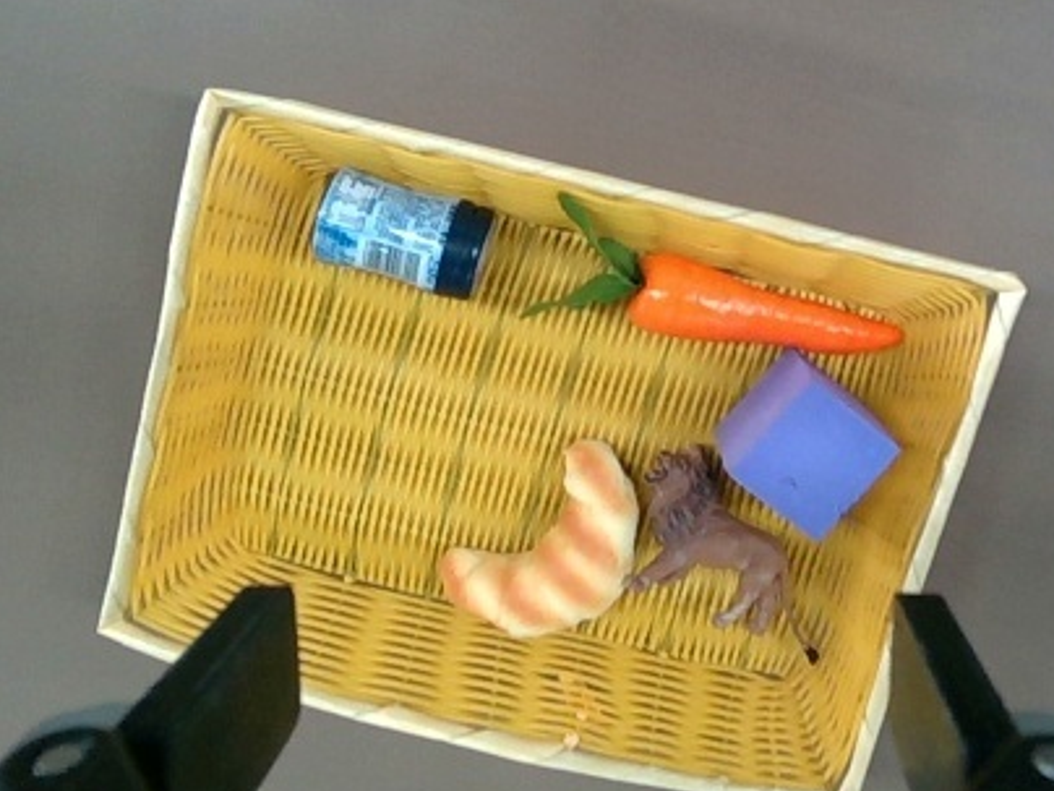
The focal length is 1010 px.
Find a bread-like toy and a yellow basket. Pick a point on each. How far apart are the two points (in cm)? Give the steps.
Bread-like toy: at (546, 588), depth: about 51.9 cm
Yellow basket: at (343, 426), depth: about 53.8 cm
Difference across the image: about 13.7 cm
Depth difference = 53.8 - 51.9 = 1.9 cm
Distance = sqrt(difference across the image^2 + depth difference^2) = sqrt(13.7^2 + 1.9^2) = 13.8 cm
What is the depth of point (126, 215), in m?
0.524
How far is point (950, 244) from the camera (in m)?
0.534
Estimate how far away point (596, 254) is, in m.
0.526
